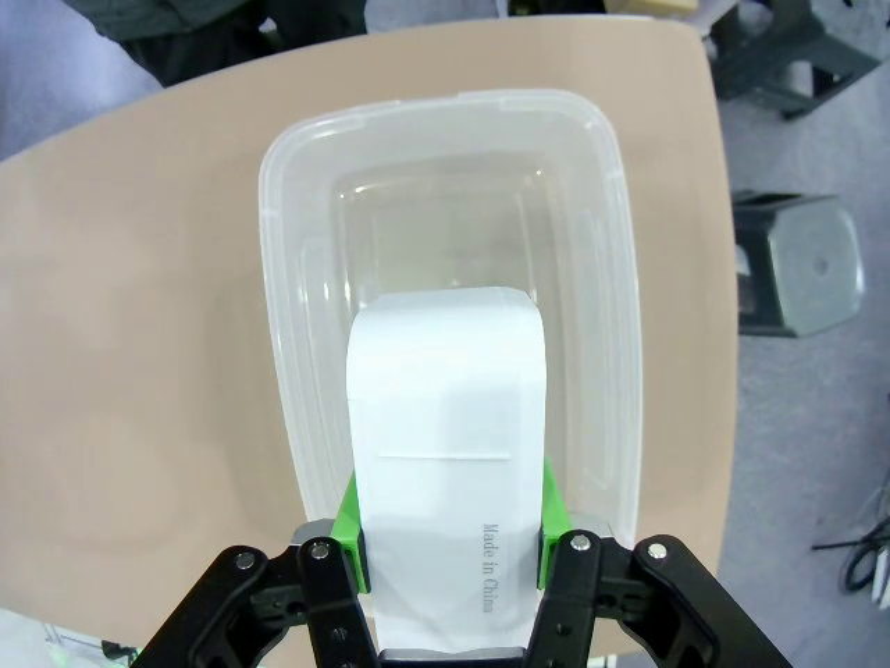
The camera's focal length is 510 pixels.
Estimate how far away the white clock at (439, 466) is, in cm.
11.3
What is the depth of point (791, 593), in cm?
141.4
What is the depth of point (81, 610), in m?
0.470
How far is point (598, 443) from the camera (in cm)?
33.2
